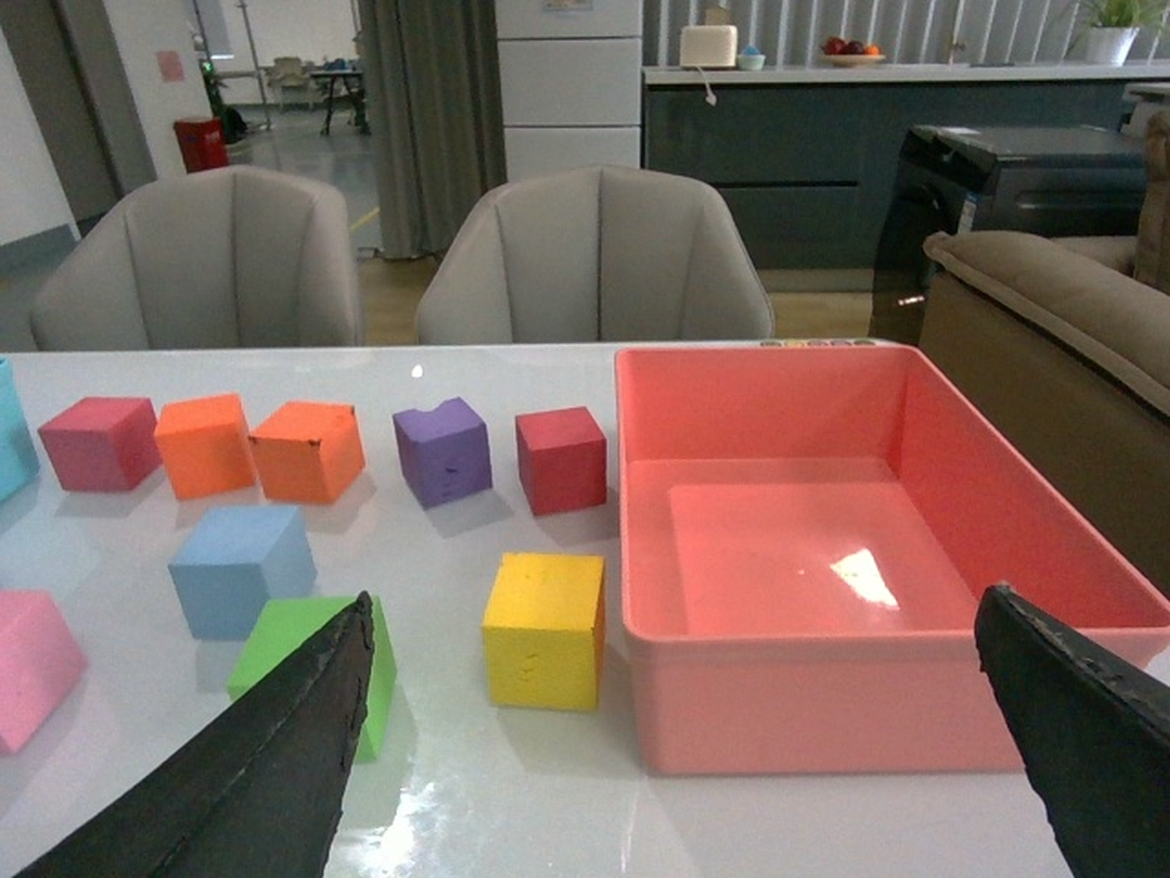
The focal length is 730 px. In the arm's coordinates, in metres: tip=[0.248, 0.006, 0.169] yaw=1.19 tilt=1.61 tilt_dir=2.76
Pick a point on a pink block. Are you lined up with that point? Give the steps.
Pink block: at (42, 663)
Where the gripper would land if it went straight down: below the image
Error right in the image ≈ -0.320 m
Error up in the image ≈ 0.221 m
Image right, in the arm's axes = (cos(yaw), sin(yaw)) = (cos(1.19), sin(1.19)) = (0.372, 0.928)
Image up, in the arm's axes = (-sin(yaw), cos(yaw)) = (-0.928, 0.372)
Move = error right * image right + error up * image up = -0.320 * (0.372, 0.928) + 0.221 * (-0.928, 0.372) = (-0.324, -0.215) m
New position = tip + move = (0.248, 0.006) + (-0.324, -0.215) = (-0.076, -0.209) m
Distance to move = sqrt((-0.324)^2 + (-0.215)^2) = 0.389 m
Lined up (within 0.02 m)? 0.389 >= 0.02, so no
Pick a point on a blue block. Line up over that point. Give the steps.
Blue block: at (245, 556)
Where the gripper would land if it went straight down: below the image
Error right in the image ≈ -0.219 m
Error up in the image ≈ 0.273 m
Image right, in the arm's axes = (cos(yaw), sin(yaw)) = (cos(1.19), sin(1.19)) = (0.372, 0.928)
Image up, in the arm's axes = (-sin(yaw), cos(yaw)) = (-0.928, 0.372)
Move = error right * image right + error up * image up = -0.219 * (0.372, 0.928) + 0.273 * (-0.928, 0.372) = (-0.335, -0.102) m
New position = tip + move = (0.248, 0.006) + (-0.335, -0.102) = (-0.087, -0.096) m
Distance to move = sqrt((-0.335)^2 + (-0.102)^2) = 0.350 m
Lined up before moving (within 0.02 m)? 0.350 >= 0.02, so no
